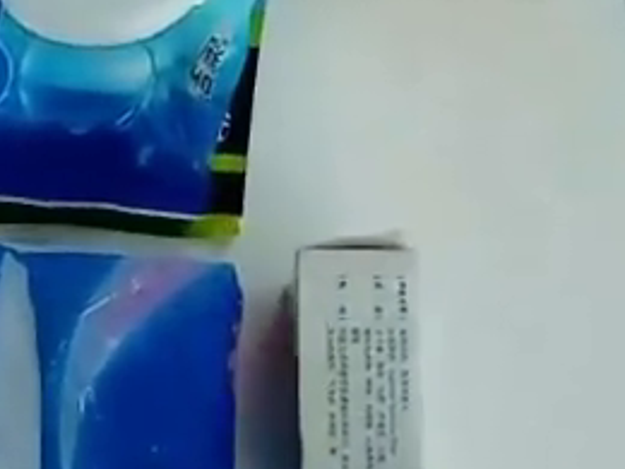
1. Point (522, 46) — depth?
Around 22.7 cm
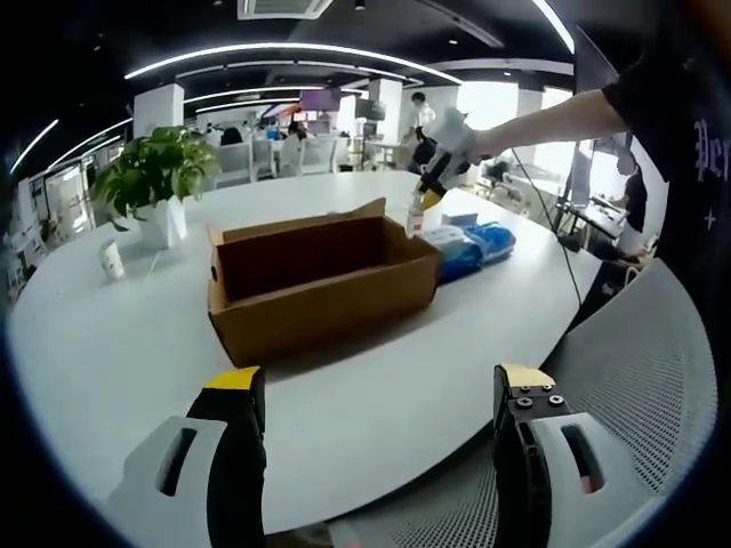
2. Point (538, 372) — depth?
Around 8.9 cm
